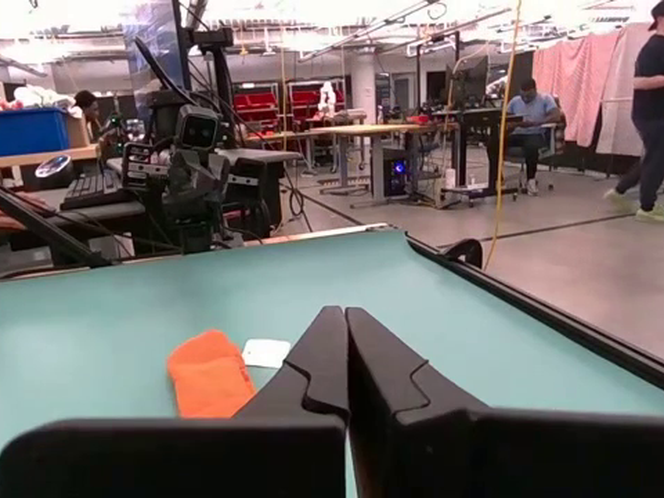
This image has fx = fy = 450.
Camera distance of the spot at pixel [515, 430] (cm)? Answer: Looks like 3.7 centimetres.
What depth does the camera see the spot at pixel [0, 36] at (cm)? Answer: It's 384.6 centimetres away.
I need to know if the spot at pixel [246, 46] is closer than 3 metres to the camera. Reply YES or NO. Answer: NO
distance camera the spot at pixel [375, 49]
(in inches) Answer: The depth is 201.2 inches.
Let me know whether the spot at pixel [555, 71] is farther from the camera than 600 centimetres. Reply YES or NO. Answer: NO
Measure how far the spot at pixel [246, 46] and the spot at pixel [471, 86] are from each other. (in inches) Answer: Somewhere around 92.5 inches.
